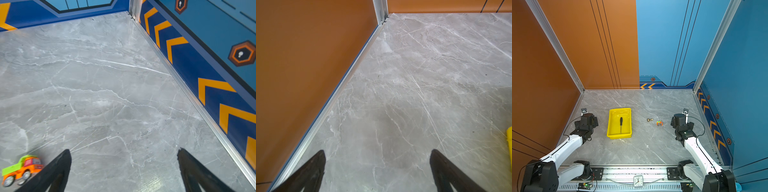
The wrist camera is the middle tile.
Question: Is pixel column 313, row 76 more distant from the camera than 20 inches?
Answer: no

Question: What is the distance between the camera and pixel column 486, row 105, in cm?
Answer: 20.7

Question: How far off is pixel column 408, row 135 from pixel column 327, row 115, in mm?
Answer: 195

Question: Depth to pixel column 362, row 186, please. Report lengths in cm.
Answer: 18.4

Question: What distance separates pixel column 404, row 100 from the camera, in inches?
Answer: 9.5

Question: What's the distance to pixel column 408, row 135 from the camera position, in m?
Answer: 0.208

